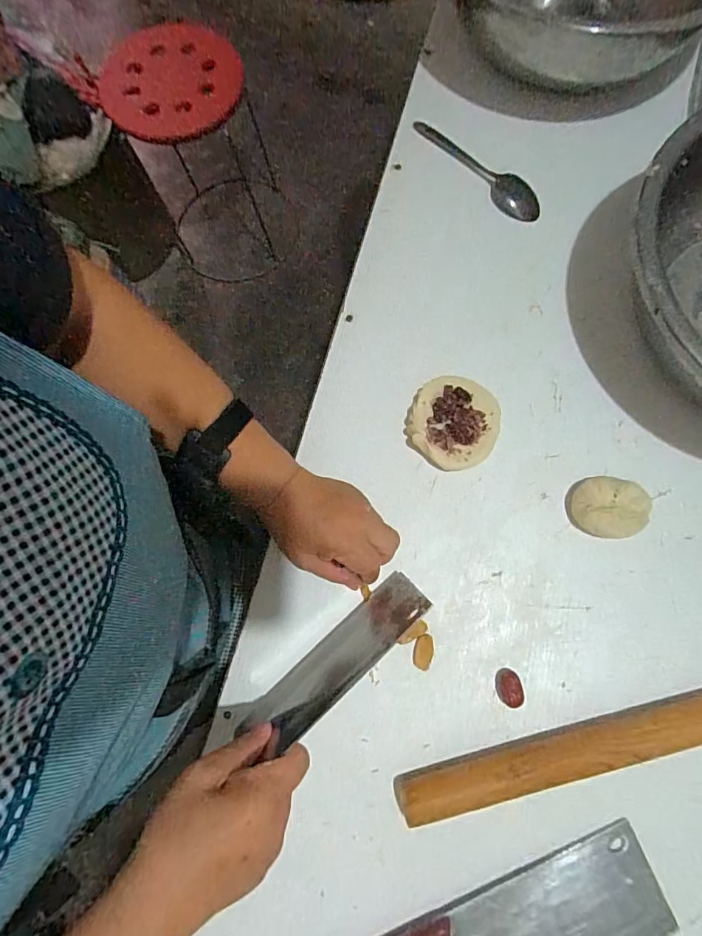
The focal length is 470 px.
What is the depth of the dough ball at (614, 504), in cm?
42.8
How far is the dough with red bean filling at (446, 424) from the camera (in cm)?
45.1
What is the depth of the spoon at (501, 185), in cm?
52.9
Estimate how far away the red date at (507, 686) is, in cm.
40.0
